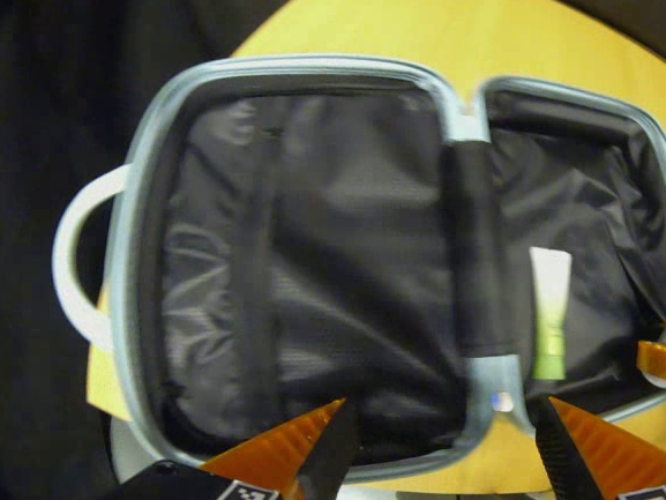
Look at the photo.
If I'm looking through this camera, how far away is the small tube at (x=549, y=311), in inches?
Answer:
10.4in
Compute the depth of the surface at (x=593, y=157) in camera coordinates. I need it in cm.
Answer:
30.3cm
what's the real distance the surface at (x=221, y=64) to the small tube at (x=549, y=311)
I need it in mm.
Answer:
356mm
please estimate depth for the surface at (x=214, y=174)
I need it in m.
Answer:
0.263m
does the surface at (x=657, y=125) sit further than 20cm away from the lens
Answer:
Yep
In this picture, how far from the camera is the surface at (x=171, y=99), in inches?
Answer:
10.0in
